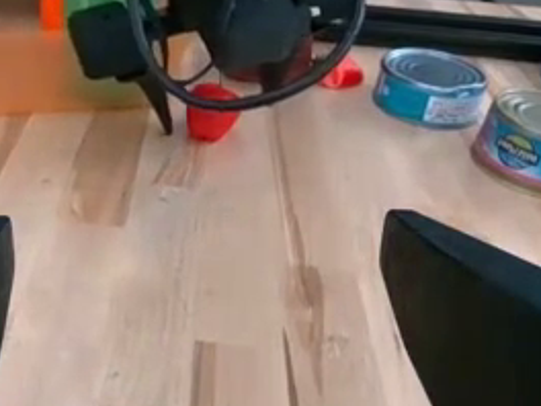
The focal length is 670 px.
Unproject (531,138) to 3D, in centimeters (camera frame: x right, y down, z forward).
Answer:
(17.1, -4.5, 47.8)

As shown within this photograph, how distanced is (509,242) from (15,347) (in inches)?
11.68

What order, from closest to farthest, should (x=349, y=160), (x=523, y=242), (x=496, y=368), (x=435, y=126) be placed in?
(x=496, y=368) → (x=523, y=242) → (x=349, y=160) → (x=435, y=126)

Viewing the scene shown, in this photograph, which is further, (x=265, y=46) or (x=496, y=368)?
(x=265, y=46)

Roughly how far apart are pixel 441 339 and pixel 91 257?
29.1 cm

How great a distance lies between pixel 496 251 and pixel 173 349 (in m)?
0.245

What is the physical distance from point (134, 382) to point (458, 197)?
0.266 m

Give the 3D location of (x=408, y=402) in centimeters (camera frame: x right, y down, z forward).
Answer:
(6.0, 8.9, 32.3)

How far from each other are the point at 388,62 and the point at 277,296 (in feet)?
0.910

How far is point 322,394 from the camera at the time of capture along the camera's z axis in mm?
316

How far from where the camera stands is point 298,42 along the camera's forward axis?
387 millimetres

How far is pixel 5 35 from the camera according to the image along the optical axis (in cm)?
42.7

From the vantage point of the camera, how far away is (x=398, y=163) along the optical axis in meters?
0.501

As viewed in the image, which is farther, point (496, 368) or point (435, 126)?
point (435, 126)

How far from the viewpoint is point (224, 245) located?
0.391 meters

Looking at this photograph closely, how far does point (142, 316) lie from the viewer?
33.4cm

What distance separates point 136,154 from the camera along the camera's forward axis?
1.489ft

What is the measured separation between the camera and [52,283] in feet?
1.115

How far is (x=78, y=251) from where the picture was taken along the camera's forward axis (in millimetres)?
363

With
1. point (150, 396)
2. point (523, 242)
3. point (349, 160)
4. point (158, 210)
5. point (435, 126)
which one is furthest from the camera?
point (435, 126)

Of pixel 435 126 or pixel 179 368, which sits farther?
pixel 435 126

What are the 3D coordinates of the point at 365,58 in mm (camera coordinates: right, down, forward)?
(89, -140, 659)

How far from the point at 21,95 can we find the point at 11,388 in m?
0.248
